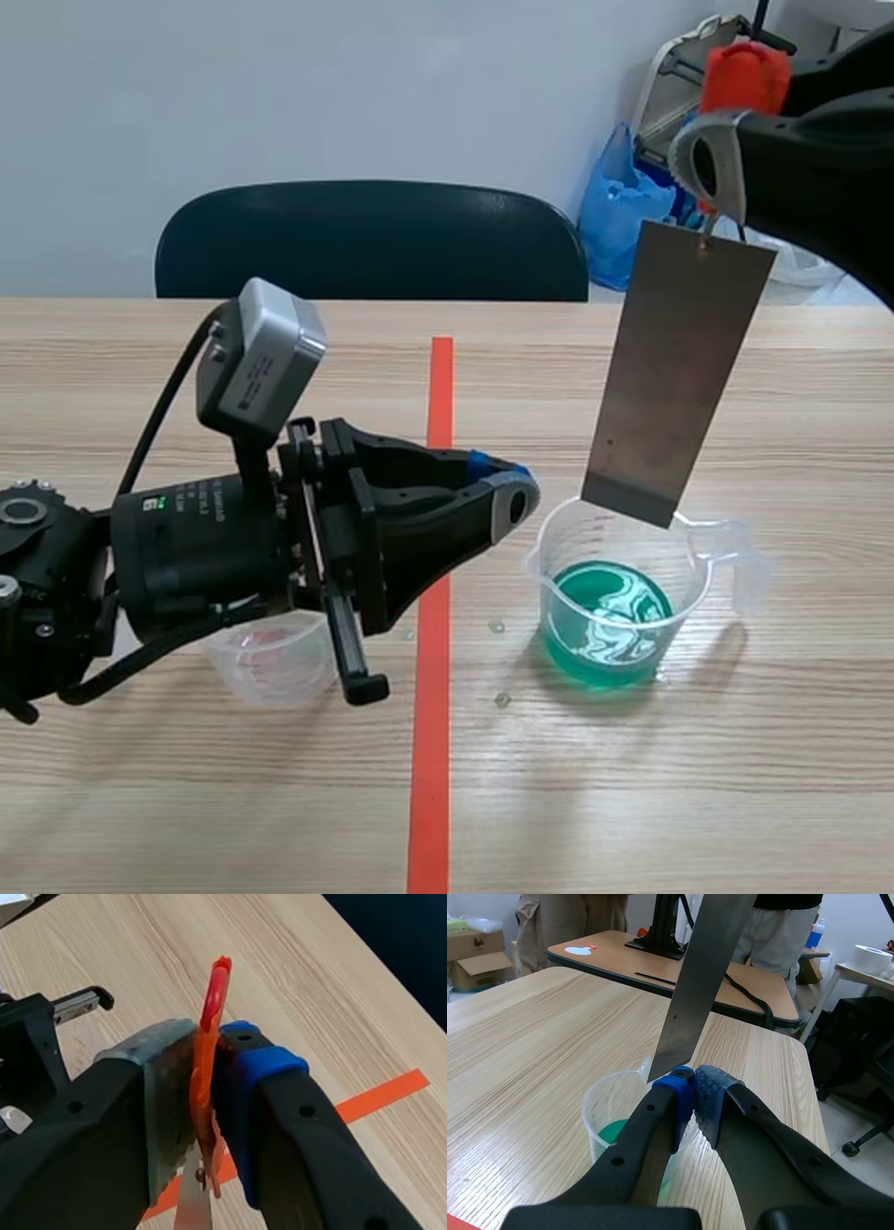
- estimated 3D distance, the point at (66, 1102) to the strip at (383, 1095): 461 mm
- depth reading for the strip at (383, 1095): 520 mm
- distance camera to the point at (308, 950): 616 mm
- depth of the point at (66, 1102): 92 mm
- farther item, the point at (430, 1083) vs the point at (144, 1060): The point at (430, 1083)
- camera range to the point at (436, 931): 616 mm
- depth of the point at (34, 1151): 80 mm
